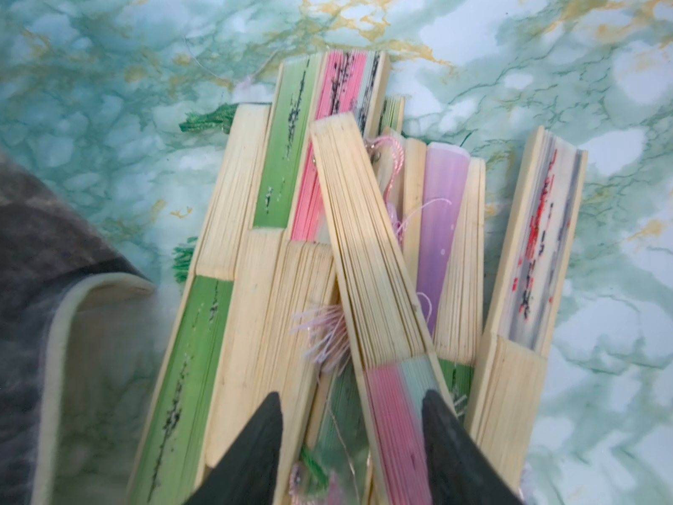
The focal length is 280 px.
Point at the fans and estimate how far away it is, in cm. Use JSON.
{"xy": [361, 245], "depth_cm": 12.9}
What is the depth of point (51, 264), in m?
0.107
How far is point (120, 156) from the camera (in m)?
0.186
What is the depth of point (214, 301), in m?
0.144
